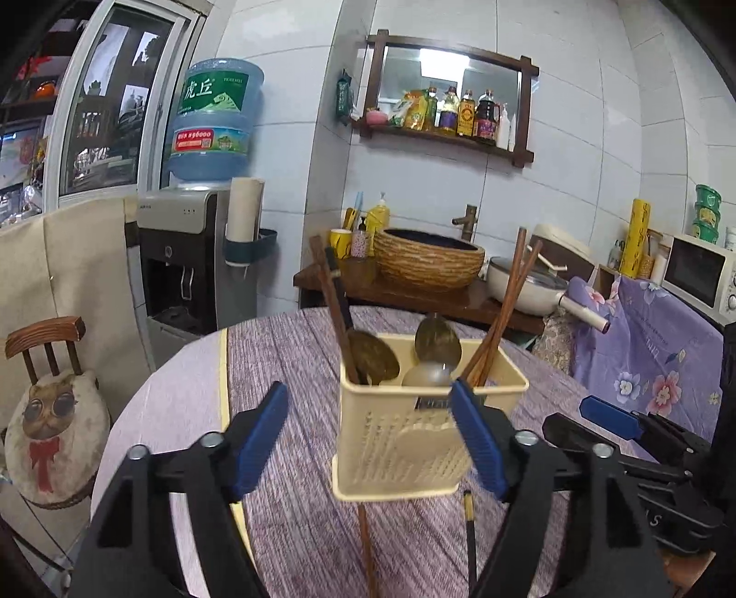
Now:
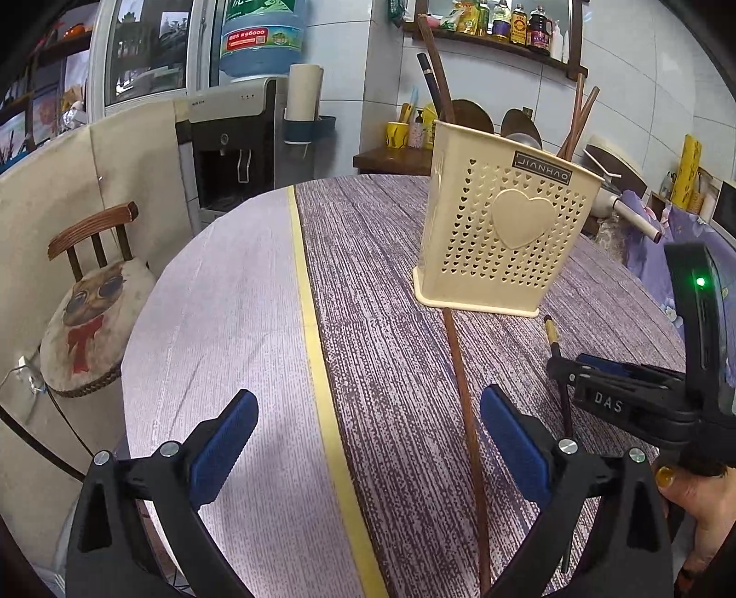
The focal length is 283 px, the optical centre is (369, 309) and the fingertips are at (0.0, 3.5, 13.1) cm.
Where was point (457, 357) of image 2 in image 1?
[367, 552]
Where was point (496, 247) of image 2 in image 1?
[403, 463]
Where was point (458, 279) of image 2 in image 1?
[370, 484]
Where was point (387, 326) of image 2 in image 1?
[305, 526]
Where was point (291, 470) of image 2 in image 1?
out of view
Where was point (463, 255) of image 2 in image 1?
[371, 471]
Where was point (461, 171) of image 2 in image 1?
[360, 421]
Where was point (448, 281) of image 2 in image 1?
[360, 486]
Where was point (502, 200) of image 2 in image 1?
[404, 436]
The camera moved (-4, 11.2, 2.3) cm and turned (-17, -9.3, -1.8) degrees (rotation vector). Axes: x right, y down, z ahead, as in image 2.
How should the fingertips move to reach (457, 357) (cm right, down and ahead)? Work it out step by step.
In image 1: (367, 552)
Lens distortion: too large to triangulate
Estimated depth ≈ 20.1 cm
Right of the camera ≈ 6.6 cm
Down from the camera ≈ 3.6 cm
Offset = (right, down, depth) − fingertips = (6.6, 3.6, 20.1) − (0.0, 3.5, 13.1) = (6.6, 0.1, 7.0) cm
Between the fingers? no
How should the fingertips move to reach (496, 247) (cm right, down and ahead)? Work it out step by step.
In image 1: (403, 463)
Lens distortion: too large to triangulate
Estimated depth ≈ 20.3 cm
Right of the camera ≈ 10.0 cm
Down from the camera ≈ -4.8 cm
Offset = (right, down, depth) − fingertips = (10.0, -4.8, 20.3) − (0.0, 3.5, 13.1) = (10.0, -8.3, 7.2) cm
Between the fingers? no
